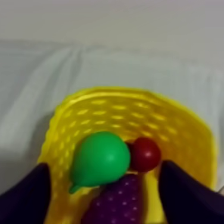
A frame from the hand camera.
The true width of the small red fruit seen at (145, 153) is 4.3 cm.
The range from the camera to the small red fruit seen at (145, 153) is 31.0 cm.
